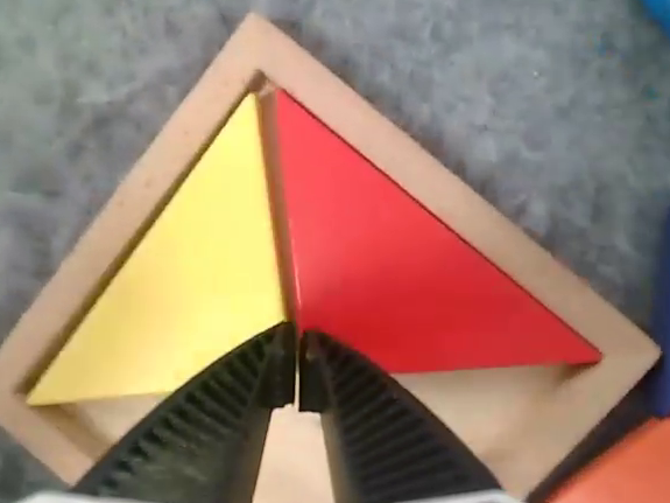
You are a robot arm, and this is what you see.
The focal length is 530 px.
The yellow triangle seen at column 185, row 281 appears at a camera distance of 5.3 inches.
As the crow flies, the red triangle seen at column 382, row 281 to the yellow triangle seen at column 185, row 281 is 2.0 inches.
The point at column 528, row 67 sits 5.0 inches from the camera.
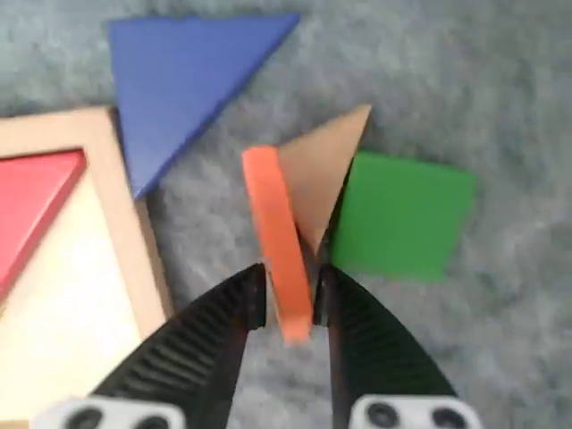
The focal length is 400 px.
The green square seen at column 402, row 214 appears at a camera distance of 4.5 inches.
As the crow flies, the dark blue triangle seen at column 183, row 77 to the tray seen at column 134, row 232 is 1.8 inches.
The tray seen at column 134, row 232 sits 4.7 inches from the camera.
